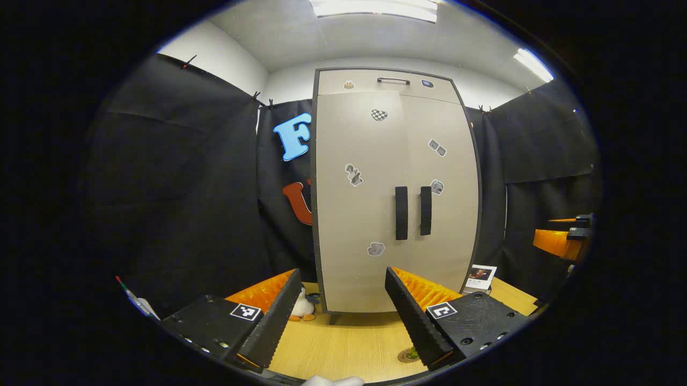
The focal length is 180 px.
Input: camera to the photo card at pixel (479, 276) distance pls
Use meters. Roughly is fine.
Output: Approx. 0.58 meters.
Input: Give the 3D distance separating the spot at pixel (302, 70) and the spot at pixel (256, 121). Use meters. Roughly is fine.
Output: Approx. 0.97 meters.
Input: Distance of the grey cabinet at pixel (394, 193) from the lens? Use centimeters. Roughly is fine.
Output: Approx. 47 centimeters.
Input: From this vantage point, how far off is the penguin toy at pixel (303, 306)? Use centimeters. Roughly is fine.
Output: Approx. 65 centimeters.
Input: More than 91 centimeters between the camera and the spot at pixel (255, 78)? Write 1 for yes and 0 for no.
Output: 1
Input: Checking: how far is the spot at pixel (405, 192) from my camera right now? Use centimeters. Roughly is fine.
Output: Approx. 46 centimeters.
